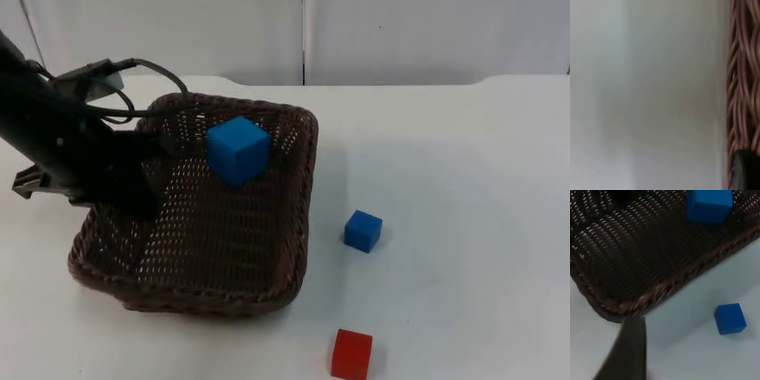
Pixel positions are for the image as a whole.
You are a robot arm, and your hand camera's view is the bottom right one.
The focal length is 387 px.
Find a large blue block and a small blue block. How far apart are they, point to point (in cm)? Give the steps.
Large blue block: at (709, 197), depth ≈ 52.9 cm
Small blue block: at (729, 317), depth ≈ 48.0 cm
Offset across the image ≈ 15.4 cm
Depth offset = 52.9 - 48.0 = 4.9 cm
Distance = √(offset across the image² + depth offset²) = √(15.4² + 4.9²) = 16.2 cm
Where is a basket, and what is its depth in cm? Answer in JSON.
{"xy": [615, 309], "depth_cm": 43.8}
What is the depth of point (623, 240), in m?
0.555
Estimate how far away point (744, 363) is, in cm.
47.9
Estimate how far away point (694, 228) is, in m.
0.571
